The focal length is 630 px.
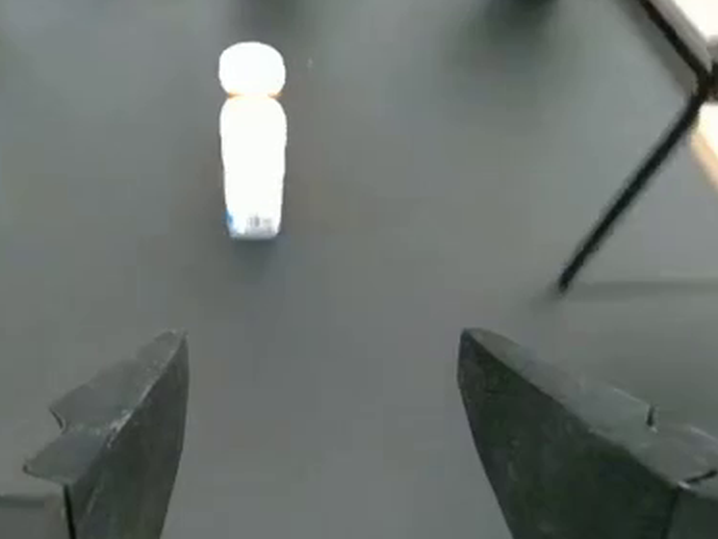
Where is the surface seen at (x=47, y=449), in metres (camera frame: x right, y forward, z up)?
(-0.032, 0.060, -0.019)

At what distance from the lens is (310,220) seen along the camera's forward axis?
0.445 meters

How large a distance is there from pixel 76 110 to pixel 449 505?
1.308 feet

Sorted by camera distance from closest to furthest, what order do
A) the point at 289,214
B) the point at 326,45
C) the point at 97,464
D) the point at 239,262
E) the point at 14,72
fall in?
the point at 97,464
the point at 239,262
the point at 289,214
the point at 14,72
the point at 326,45

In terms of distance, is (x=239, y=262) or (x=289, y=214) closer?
(x=239, y=262)

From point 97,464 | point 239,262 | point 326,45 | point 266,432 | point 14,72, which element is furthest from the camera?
point 326,45

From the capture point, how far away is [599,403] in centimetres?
8.1

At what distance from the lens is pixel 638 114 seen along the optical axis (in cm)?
56.6

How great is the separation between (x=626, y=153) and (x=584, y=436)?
508mm

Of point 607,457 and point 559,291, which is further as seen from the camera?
point 559,291

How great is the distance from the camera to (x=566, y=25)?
2.086ft

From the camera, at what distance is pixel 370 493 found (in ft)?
1.118

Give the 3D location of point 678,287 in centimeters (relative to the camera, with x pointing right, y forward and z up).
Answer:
(21.2, 45.7, -1.2)

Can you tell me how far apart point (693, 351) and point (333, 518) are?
255 millimetres

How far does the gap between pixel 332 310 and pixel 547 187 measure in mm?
205

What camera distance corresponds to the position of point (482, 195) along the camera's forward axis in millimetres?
483

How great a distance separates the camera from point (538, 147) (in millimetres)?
524

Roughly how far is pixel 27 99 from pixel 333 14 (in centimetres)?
29.8

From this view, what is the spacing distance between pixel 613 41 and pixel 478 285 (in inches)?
13.47

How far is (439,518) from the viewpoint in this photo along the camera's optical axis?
1.116 ft

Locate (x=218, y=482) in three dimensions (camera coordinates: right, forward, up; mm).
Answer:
(-76, 330, -114)

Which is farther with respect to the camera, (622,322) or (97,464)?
(622,322)

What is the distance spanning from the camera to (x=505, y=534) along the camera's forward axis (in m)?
0.341
